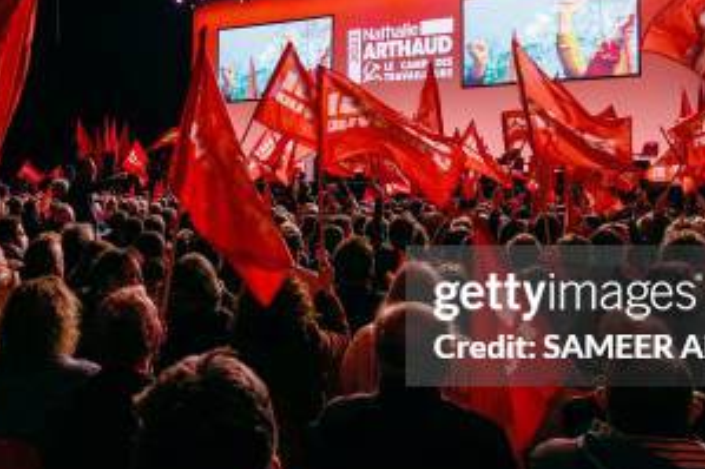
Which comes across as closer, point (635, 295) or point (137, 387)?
point (137, 387)

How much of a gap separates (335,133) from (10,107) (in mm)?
4207

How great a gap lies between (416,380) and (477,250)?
214 cm

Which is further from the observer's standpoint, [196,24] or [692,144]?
[196,24]

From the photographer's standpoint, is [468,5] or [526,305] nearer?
[526,305]

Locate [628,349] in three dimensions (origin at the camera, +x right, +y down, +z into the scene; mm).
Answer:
(738, 306, 2136)

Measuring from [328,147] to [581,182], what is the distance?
14.6 ft

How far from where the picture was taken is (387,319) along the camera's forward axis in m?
2.30

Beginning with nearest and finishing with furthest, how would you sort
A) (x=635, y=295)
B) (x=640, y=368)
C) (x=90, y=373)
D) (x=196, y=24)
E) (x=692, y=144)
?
(x=640, y=368) < (x=90, y=373) < (x=635, y=295) < (x=692, y=144) < (x=196, y=24)

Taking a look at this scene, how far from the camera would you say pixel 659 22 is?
528 cm

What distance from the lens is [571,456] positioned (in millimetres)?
2100

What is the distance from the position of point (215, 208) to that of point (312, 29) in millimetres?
16350

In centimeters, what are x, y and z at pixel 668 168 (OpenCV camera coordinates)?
(428, -94, 1056)

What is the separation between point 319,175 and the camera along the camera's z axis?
5.17 meters

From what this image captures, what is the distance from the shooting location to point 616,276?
4895mm

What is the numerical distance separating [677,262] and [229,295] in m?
2.96

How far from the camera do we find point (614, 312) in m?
2.49

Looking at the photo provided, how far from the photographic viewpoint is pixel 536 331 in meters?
3.99

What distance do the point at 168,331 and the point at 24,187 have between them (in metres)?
15.4

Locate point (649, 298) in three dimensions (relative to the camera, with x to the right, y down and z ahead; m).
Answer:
(1.54, 0.32, 4.12)

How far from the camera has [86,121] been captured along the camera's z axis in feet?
67.0

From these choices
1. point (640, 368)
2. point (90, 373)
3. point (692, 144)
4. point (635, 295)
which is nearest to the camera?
point (640, 368)

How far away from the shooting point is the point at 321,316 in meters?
4.16
